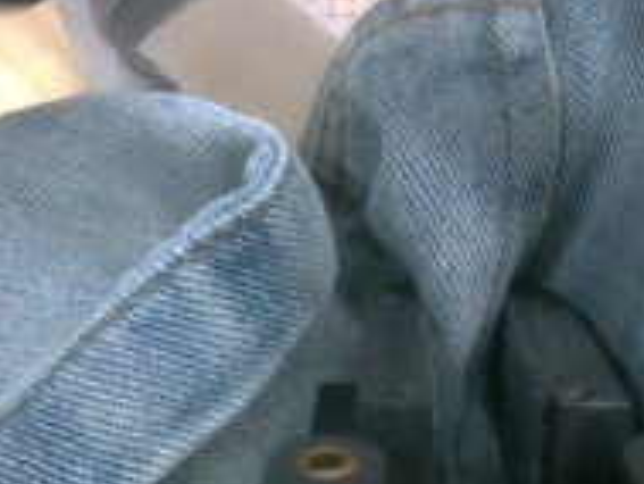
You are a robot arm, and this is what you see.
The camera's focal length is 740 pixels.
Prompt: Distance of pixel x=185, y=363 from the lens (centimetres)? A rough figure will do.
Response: 7 cm

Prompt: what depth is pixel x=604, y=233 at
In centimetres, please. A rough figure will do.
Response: 8 cm

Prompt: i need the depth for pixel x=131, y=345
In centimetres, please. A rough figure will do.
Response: 7 cm

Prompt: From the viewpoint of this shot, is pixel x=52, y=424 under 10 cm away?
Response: yes

